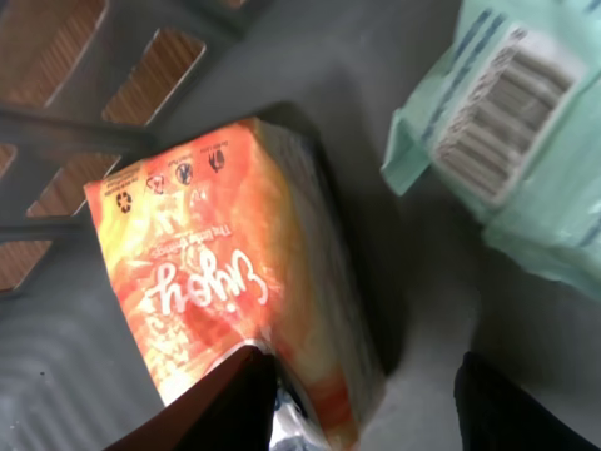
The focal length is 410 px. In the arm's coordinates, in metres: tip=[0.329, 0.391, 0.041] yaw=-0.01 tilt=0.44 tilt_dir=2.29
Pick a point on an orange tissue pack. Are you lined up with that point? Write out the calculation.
Orange tissue pack: at (223, 249)
Spot straight below the gripper: (358, 370)
Offset right in the image ≈ -0.026 m
Offset up in the image ≈ 0.030 m
Image right, in the arm's axes = (cos(yaw), sin(yaw)) = (cos(-0.01), sin(-0.01)) = (1.000, -0.010)
Image up, in the arm's axes = (-sin(yaw), cos(yaw)) = (0.010, 1.000)
Move = offset right × image right + offset up × image up = -0.026 × (1.000, -0.010) + 0.030 × (0.010, 1.000) = (-0.026, 0.030) m
New position = tip + move = (0.329, 0.391) + (-0.026, 0.030) = (0.303, 0.421) m
Length of the move = √((-0.026)² + 0.030²) = 0.040 m
Lined up (within 0.02 m)? 0.040 ≥ 0.02, so no
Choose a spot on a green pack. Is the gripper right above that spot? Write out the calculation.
Green pack: at (579, 118)
Spot straight below the gripper: (358, 370)
Offset right in the image ≈ 0.041 m
Offset up in the image ≈ 0.055 m
Image right, in the arm's axes = (cos(yaw), sin(yaw)) = (cos(-0.01), sin(-0.01)) = (1.000, -0.010)
Image up, in the arm's axes = (-sin(yaw), cos(yaw)) = (0.010, 1.000)
Move = offset right × image right + offset up × image up = 0.041 × (1.000, -0.010) + 0.055 × (0.010, 1.000) = (0.042, 0.055) m
New position = tip + move = (0.329, 0.391) + (0.042, 0.055) = (0.371, 0.446) m
Length of the move = √(0.042² + 0.055²) = 0.069 m
Lined up (within 0.02 m)? 0.069 ≥ 0.02, so no
